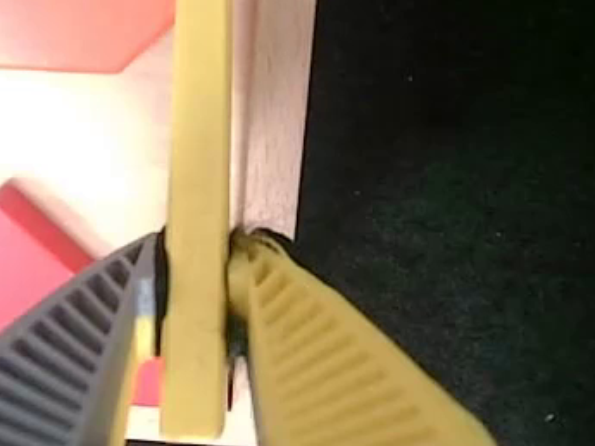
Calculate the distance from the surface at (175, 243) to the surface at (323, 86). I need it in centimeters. Roughly 4.2 cm in a straight line.
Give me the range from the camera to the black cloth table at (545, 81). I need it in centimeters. It's 14.5 cm away.
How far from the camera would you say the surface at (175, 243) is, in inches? 4.9 in from the camera.
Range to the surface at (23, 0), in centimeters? 13.2 cm or so.
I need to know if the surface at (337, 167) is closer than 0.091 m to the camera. No.
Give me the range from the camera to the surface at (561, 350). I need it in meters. It's 0.174 m away.
